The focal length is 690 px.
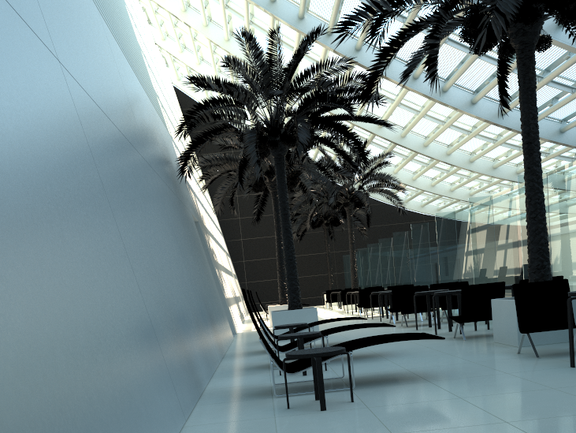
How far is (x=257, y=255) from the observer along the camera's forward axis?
40.1m

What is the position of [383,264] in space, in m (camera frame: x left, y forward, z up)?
(-3.62, 26.43, -1.81)

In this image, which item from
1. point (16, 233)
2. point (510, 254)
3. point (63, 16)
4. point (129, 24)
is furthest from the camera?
point (129, 24)

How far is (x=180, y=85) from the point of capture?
40467mm

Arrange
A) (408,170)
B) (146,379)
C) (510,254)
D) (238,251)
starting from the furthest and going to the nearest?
(238,251), (408,170), (510,254), (146,379)

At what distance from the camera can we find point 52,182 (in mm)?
4380

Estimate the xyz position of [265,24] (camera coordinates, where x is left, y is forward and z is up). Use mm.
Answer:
(792, 25408, 6355)

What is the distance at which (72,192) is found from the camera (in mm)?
4835

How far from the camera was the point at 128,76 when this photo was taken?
12.8 meters

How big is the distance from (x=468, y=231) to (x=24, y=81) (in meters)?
13.8

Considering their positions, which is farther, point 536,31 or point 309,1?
point 309,1

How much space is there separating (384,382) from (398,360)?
1936 mm

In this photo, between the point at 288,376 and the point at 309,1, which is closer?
the point at 288,376

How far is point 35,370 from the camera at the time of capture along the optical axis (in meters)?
2.82

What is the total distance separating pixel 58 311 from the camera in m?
3.47

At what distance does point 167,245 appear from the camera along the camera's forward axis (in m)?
9.52

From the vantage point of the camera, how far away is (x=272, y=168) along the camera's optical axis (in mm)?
21372

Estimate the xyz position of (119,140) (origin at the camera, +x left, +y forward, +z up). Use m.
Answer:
(1.97, 8.39, 0.86)

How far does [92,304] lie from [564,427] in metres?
3.18

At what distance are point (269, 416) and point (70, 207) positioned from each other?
8.21 feet

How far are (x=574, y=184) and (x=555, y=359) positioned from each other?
448 cm

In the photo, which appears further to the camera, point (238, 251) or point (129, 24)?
point (238, 251)

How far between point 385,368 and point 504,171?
2144 cm
